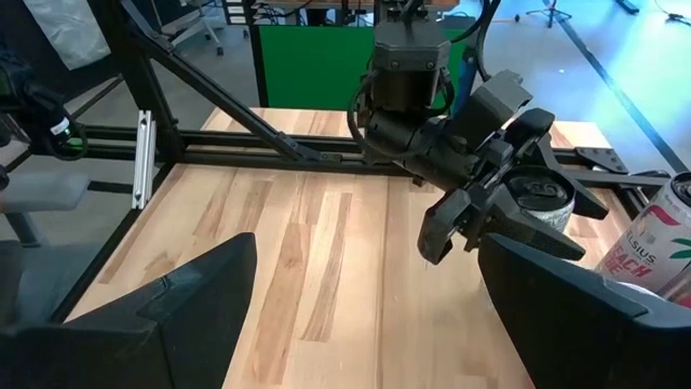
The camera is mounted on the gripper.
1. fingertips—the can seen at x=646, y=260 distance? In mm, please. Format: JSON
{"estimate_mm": 305}
